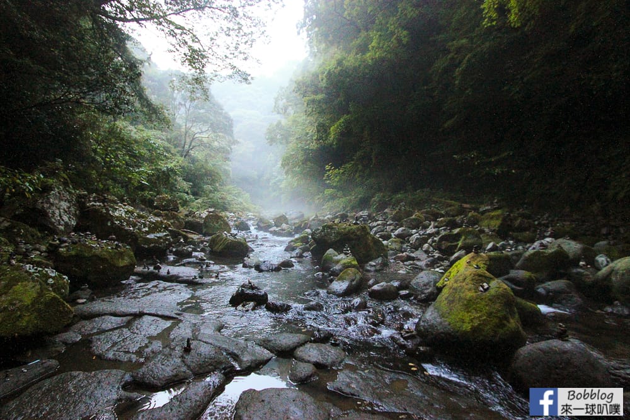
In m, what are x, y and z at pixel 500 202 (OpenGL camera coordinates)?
(5.22, 0.21, -6.94)

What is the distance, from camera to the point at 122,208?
5402mm

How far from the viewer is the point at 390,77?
9.27m

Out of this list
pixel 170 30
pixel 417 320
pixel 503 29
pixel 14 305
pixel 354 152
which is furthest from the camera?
pixel 354 152

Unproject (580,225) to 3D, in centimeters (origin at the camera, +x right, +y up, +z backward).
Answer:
(535, -30, -496)

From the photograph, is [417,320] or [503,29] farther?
[503,29]

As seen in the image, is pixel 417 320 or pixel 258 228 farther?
pixel 258 228

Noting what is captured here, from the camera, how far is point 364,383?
6.38ft

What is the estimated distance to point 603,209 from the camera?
4.87 metres

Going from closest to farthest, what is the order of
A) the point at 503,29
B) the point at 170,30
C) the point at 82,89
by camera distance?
1. the point at 82,89
2. the point at 503,29
3. the point at 170,30

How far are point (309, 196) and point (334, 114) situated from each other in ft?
37.8

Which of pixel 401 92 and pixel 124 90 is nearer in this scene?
pixel 124 90

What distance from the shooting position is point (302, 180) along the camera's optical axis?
18.6 m

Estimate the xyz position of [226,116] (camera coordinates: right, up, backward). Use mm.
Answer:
(-9987, 10520, -27797)

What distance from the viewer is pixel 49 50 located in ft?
15.2

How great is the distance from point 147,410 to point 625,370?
3.65m

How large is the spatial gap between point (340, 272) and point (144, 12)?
10147mm

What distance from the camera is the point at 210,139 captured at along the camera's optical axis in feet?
67.9

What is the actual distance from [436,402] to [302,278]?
332 centimetres

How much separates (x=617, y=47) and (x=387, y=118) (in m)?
5.86

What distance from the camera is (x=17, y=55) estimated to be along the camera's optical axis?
4363mm

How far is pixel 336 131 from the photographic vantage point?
36.7 ft

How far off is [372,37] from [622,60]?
715 centimetres
